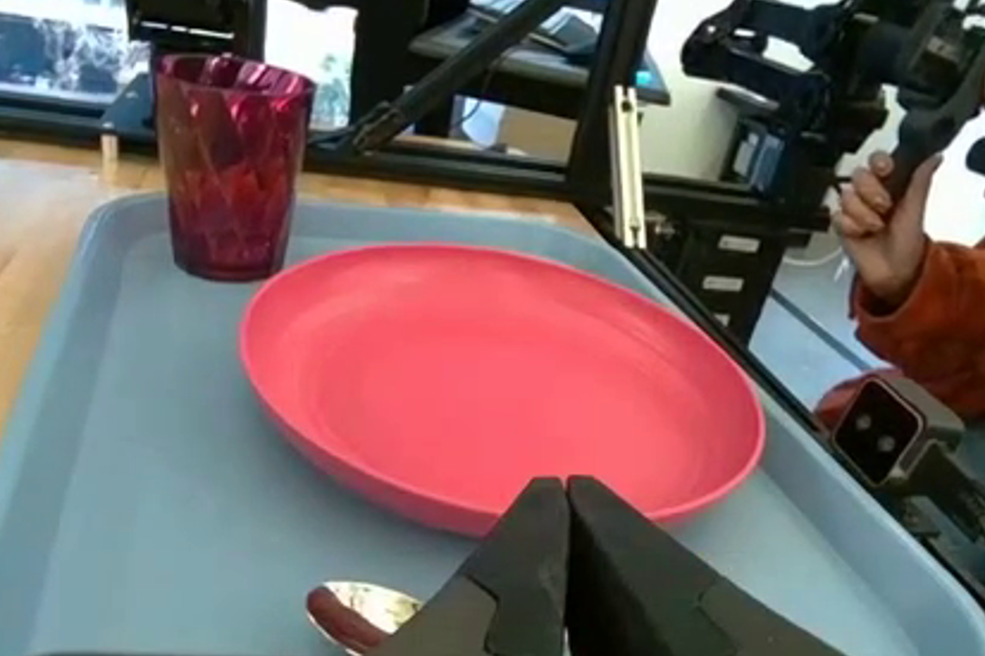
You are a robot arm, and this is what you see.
Prompt: Which direction, right or left, would a camera pan that heads away from the cup?
1) left 2) right
Response: 2)

Prompt: Pushing it toward the image centre, which direction does the cup go: left or right?
1) left 2) right
Response: 2)

